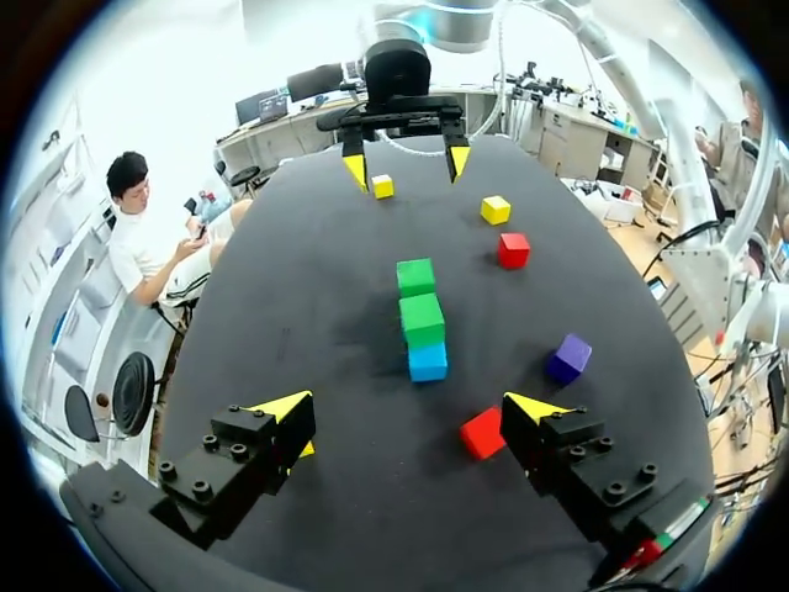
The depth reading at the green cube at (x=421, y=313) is 20 centimetres.
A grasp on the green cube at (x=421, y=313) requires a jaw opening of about 3 centimetres.
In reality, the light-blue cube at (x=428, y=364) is 3 centimetres wide.
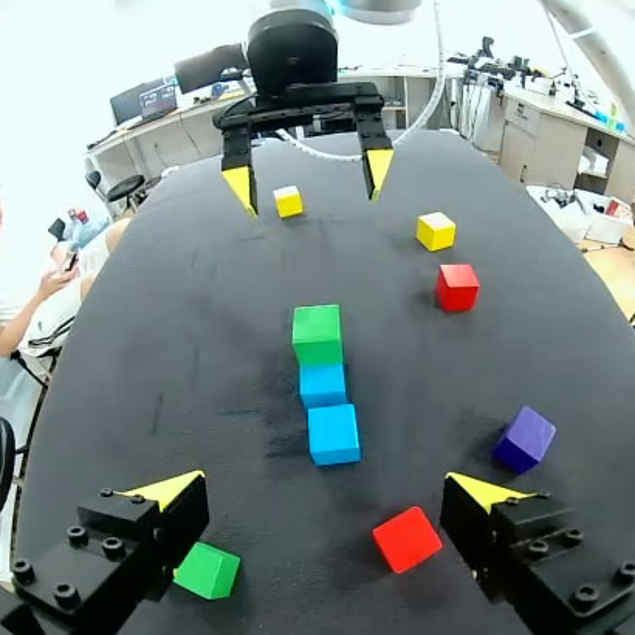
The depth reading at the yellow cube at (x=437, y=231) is 31 centimetres.
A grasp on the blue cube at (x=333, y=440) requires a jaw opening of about 3 centimetres.
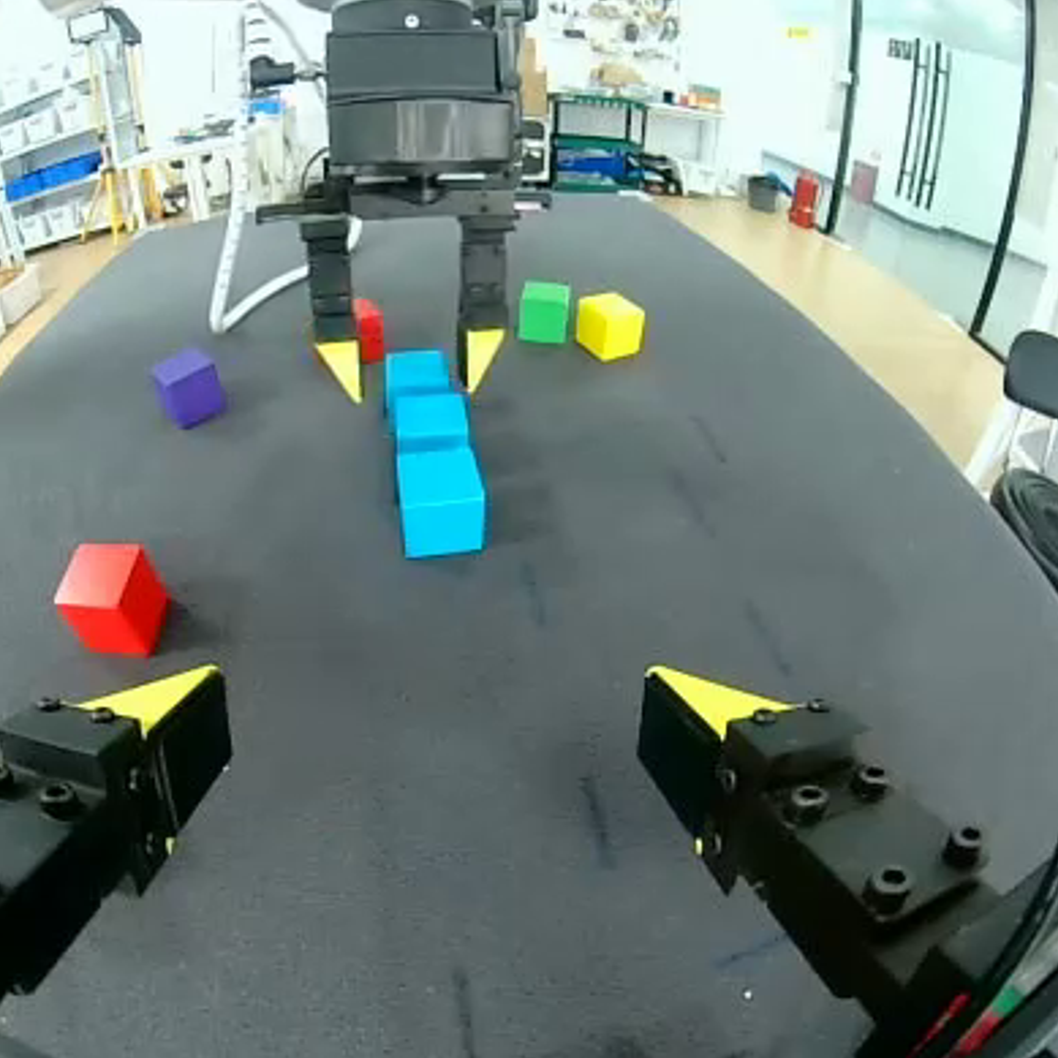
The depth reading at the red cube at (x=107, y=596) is 17 centimetres.
